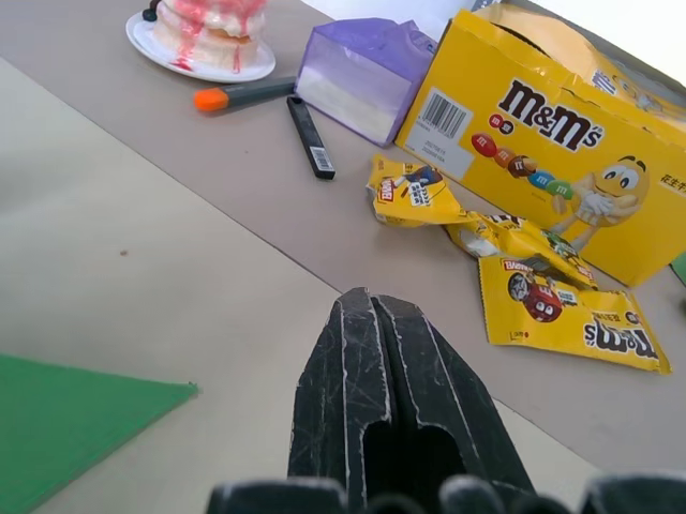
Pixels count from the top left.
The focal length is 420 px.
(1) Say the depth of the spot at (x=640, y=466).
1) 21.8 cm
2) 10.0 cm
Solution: 1
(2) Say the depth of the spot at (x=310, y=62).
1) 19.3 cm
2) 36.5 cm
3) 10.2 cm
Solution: 2
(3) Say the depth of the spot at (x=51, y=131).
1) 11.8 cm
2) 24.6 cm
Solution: 2
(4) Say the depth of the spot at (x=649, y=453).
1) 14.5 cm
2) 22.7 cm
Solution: 2
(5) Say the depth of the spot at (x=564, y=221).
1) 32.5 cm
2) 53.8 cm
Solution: 1
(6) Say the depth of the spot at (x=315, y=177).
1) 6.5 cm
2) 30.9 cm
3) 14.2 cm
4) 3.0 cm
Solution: 2
